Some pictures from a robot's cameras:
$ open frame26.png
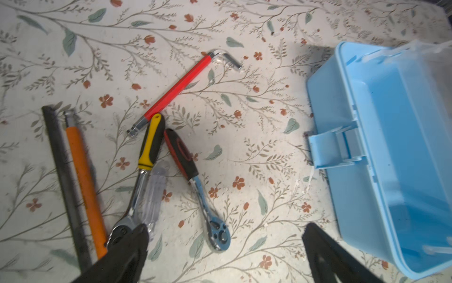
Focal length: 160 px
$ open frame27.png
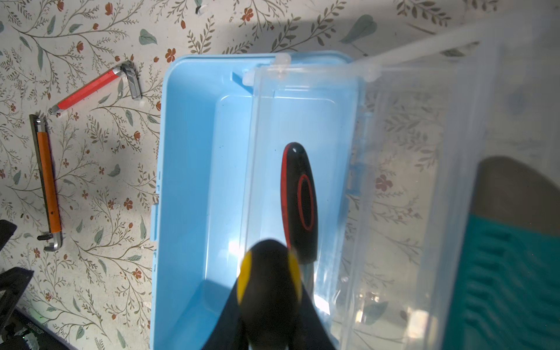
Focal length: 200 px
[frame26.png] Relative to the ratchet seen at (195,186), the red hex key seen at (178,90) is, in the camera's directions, 1 in to the left, 5 in up and 1 in forward.
